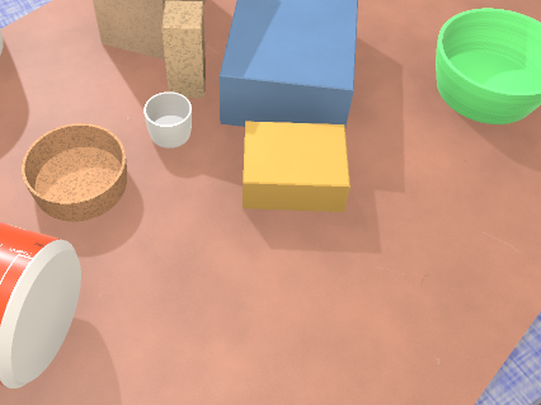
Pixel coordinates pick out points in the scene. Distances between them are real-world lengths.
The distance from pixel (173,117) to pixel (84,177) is 7.4cm.
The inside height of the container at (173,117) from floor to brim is 2.0cm.
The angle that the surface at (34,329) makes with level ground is 90°.
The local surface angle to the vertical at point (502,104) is 11°.
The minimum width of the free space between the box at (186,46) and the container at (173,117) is 1.7cm.
